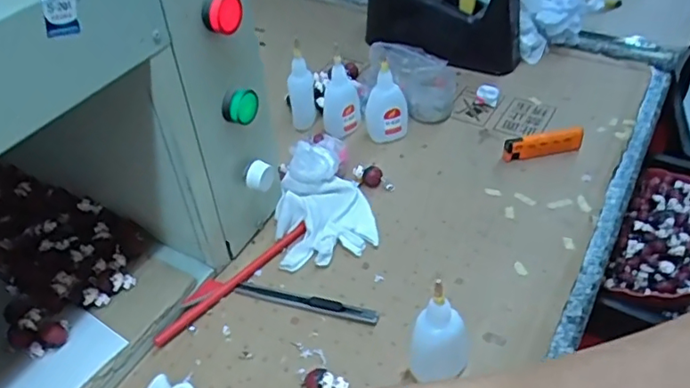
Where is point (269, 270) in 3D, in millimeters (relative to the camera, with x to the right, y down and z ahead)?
(-67, 67, 515)

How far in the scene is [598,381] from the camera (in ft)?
0.750

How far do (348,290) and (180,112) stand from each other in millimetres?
202

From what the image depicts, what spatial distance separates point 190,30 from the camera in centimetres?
39.3

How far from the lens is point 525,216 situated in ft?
1.775

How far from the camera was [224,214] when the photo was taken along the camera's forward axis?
495 mm

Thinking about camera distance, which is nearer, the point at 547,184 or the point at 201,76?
the point at 201,76

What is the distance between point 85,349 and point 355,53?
691 millimetres

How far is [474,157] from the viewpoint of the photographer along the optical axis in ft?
2.039

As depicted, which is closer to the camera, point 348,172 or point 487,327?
point 487,327

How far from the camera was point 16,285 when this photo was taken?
0.481 meters

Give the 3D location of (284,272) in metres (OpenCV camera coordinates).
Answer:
(-0.053, 0.069, 0.510)

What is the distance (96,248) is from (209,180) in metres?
0.128

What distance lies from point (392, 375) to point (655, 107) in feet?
1.521

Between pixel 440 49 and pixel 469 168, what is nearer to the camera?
pixel 469 168

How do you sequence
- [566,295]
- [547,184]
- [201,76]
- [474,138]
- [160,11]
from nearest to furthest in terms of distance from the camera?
[160,11]
[201,76]
[566,295]
[547,184]
[474,138]

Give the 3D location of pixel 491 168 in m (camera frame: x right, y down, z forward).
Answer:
(0.150, -0.026, 0.598)

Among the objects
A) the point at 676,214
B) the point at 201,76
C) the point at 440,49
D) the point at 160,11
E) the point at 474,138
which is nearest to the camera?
the point at 160,11

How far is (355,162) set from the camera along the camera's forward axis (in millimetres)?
600

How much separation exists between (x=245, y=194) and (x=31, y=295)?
0.624ft

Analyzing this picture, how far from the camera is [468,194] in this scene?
0.571 m

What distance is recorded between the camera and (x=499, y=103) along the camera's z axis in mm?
669

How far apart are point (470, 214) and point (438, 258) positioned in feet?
0.220
